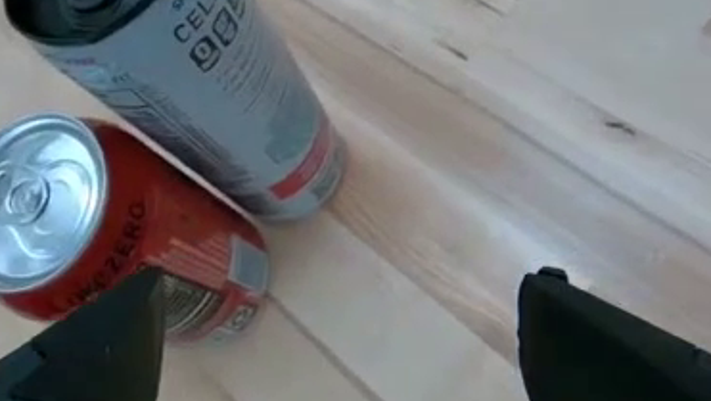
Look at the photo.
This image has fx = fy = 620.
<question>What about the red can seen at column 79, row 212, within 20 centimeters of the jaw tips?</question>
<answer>yes</answer>
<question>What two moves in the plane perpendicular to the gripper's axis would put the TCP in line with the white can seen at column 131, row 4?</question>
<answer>left: 5.0 centimeters, then up: 4.7 centimeters</answer>
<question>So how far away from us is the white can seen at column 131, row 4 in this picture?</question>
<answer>14.9 centimeters</answer>
